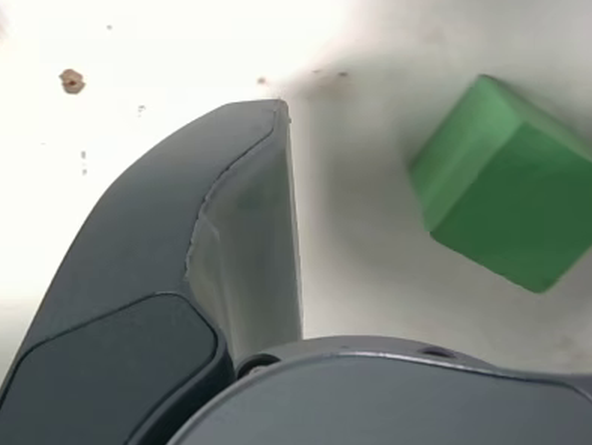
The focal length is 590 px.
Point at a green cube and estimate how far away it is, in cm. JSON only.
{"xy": [520, 187], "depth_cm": 14.8}
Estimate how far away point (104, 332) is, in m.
0.072
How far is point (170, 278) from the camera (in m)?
0.079
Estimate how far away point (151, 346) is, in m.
0.070
